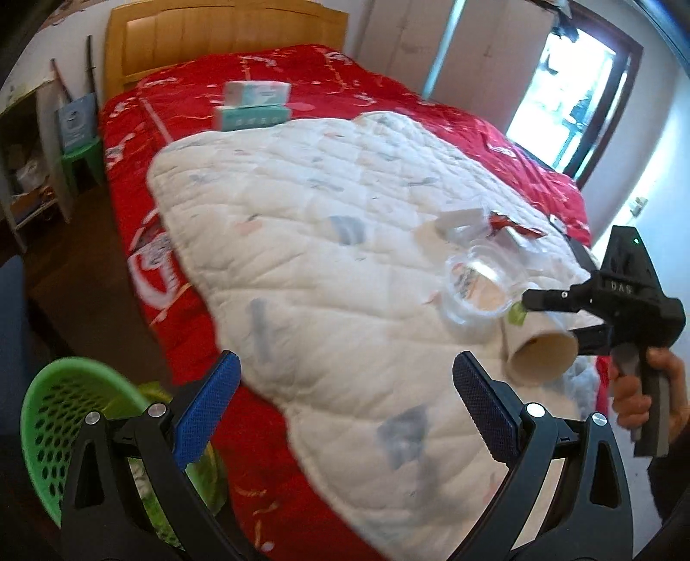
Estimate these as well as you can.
Is the point at 452,361 less than 38 centimetres away from where the picture was taken? Yes or no?
yes
the camera and the point at 369,492 more than 6.6 centimetres apart? Yes or no?
yes
Which is closest to the camera between the point at 543,205 and the point at 359,170?
the point at 359,170
Need depth of the point at 334,464 from the camera. No need to be exact. Spell it out.
fifteen centimetres
Please compute the straight-line distance between the point at 452,361 and the point at 543,205. No need to be exact. Spell it out.
seventy-four centimetres
Depth of the point at 332,181 from the viewer? No need to be exact. Spell it out.
thirty-four centimetres
From the camera, how far is the point at 263,395? No need to be exact. Spell it out.
nineteen centimetres
